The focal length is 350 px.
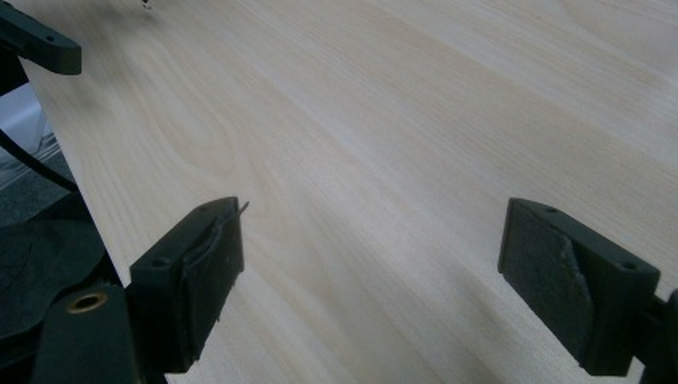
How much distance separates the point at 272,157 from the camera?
16.4cm

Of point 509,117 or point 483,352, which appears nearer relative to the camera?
point 483,352

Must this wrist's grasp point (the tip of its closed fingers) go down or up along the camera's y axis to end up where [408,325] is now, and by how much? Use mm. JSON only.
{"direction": "down", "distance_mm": 39}

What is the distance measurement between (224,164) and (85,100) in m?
0.112

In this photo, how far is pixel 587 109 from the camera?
5.90 inches

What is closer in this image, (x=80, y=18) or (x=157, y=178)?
(x=157, y=178)

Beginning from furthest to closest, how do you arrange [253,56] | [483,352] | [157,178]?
[253,56]
[157,178]
[483,352]

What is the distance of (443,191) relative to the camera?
0.142 m

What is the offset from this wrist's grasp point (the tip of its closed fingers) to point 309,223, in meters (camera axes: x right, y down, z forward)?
(-0.021, 0.006, 0.032)

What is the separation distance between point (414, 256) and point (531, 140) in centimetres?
7.2

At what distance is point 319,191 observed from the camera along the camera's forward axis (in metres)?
0.151

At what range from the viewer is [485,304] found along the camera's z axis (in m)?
0.118

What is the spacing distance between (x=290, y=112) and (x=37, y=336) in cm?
20.9

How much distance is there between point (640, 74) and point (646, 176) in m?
0.055

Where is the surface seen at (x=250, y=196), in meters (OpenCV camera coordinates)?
(-0.039, 0.002, 0.155)

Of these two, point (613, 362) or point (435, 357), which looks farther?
point (435, 357)

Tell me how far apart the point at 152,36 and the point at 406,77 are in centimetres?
17.2

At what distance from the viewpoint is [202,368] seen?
0.402 feet

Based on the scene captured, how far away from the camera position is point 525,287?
0.085 metres

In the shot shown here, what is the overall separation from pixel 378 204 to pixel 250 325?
2.66 inches

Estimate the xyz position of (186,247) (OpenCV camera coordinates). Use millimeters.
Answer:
(-30, 11, 68)

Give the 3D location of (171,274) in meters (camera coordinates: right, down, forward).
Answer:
(-0.029, 0.014, 0.061)

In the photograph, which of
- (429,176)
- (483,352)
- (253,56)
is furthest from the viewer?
(253,56)

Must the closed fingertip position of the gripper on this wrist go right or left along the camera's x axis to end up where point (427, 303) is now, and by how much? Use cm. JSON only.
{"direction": "right", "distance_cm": 2.3}

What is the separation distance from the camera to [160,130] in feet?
0.604

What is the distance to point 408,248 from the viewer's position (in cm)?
13.2

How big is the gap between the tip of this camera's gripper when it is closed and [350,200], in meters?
0.034
